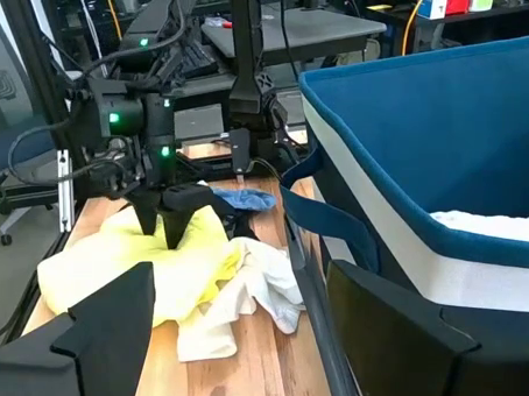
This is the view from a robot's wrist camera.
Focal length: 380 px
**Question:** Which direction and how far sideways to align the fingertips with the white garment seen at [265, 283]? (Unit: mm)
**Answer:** The lateral shift required before the jaws line up with the white garment seen at [265, 283] is 52 mm to the right.

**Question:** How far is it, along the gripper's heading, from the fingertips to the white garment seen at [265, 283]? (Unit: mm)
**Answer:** Looking down the gripper's axis, the fingertips are behind the white garment seen at [265, 283] by 288 mm.

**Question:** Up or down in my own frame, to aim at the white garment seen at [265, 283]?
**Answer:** To point right at the white garment seen at [265, 283], the image-frame shift for the gripper is down.

